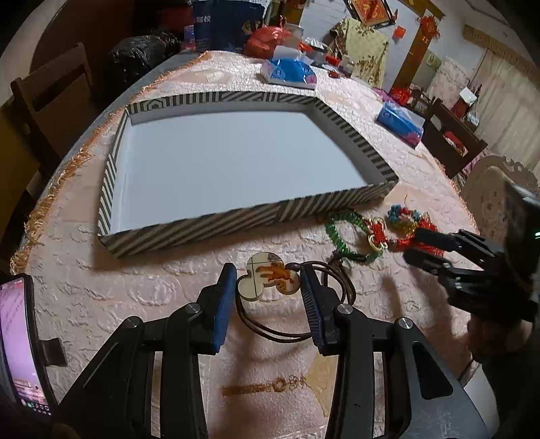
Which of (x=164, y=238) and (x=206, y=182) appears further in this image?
(x=206, y=182)

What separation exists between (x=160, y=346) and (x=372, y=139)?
45.6cm

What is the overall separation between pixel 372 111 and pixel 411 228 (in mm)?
453

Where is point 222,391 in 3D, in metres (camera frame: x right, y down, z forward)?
(-0.031, 0.118, 0.106)

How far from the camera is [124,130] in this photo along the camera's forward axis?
204 mm

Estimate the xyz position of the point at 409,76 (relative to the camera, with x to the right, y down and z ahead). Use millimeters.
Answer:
(2304, -2336, 2139)

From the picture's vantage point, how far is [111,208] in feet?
0.48

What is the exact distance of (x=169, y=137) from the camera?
23.8 cm

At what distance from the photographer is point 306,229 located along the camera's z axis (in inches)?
7.90

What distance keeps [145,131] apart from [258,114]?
0.18 metres

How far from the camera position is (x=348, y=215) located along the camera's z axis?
0.727ft

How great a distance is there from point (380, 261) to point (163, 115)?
34.9cm

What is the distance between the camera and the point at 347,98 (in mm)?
504

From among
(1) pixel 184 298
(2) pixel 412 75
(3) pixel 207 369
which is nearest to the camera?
(3) pixel 207 369

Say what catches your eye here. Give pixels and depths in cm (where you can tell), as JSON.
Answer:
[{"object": "multicoloured bead bracelet", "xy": [403, 216]}, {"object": "green beaded bracelet", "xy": [341, 232]}, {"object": "clover-shaped pendant", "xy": [266, 279], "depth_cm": 12.2}, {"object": "phone", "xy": [20, 344]}]

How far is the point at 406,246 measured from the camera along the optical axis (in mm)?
207

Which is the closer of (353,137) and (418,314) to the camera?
(418,314)

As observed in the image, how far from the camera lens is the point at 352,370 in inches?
1.84
